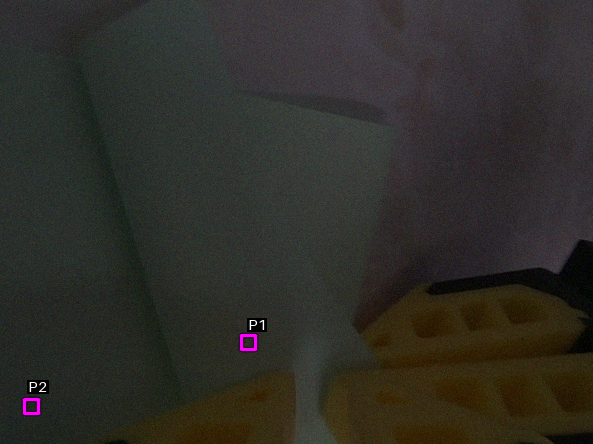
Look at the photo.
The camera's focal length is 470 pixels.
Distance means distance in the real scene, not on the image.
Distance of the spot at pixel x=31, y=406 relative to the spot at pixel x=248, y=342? 3.7 centimetres
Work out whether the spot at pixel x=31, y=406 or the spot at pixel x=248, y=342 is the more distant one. the spot at pixel x=248, y=342
